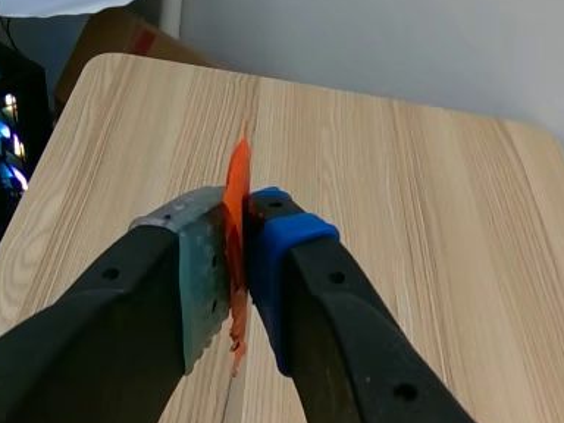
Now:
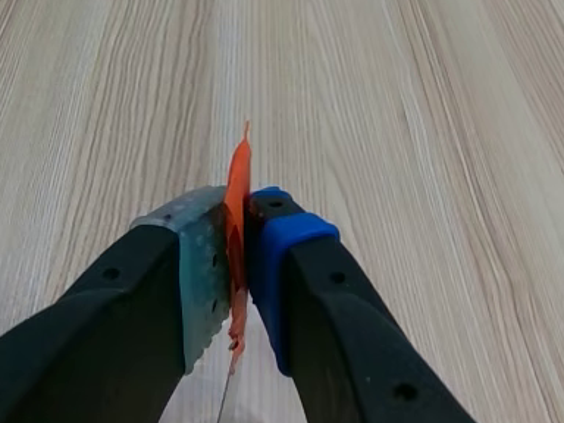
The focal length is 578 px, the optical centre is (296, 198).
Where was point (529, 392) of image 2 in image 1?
out of view
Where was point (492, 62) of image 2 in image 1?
[475, 255]
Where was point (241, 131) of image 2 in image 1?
hidden
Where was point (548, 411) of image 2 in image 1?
out of view
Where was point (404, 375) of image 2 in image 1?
on the gripper
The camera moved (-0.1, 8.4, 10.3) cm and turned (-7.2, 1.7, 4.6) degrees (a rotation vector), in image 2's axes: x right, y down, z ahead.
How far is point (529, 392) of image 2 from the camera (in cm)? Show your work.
In image 1: out of view, so can't triangulate
Depth by eye ≈ 30.2 cm
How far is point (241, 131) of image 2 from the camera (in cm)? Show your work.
In image 1: hidden, so can't triangulate
Depth by eye ≈ 38.4 cm
